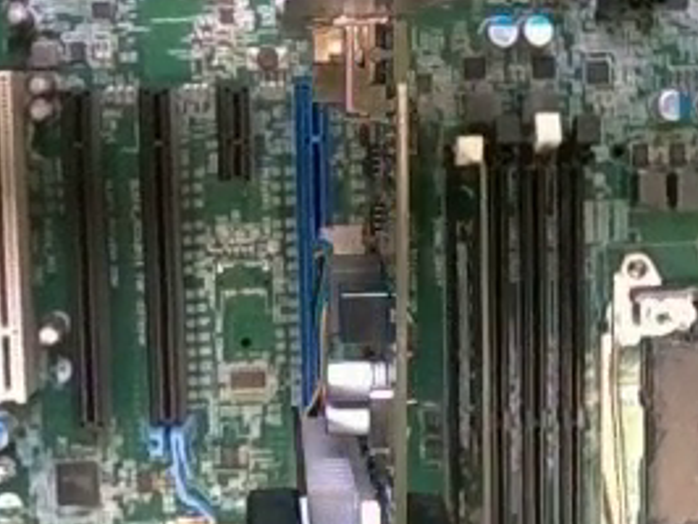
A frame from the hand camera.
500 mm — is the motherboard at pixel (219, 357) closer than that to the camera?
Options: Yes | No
Yes
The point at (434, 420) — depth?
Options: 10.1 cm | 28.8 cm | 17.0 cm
28.8 cm
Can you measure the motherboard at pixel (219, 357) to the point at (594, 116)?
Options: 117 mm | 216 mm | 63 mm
117 mm
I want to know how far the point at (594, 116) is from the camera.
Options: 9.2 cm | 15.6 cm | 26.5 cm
26.5 cm
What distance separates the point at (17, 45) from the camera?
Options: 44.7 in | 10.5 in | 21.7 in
10.5 in
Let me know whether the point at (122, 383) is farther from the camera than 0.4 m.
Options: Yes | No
No
